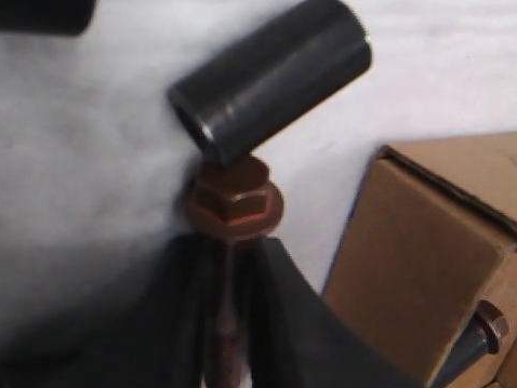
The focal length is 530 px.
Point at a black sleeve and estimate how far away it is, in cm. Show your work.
Location: (272, 75)
Endpoints: (245, 36), (300, 116)
Apparent size = sqrt((300 - 245)^2 + (116 - 36)^2) = 97 px
True size ≈ 1.7 cm
Depth = focal length * true size / apparent size = 530 * 1.7 / 97 = 9.3 cm
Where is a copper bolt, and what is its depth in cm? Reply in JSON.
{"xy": [233, 202], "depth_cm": 9.6}
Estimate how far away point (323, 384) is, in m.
0.07
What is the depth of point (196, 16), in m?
0.09
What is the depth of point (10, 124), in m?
0.08
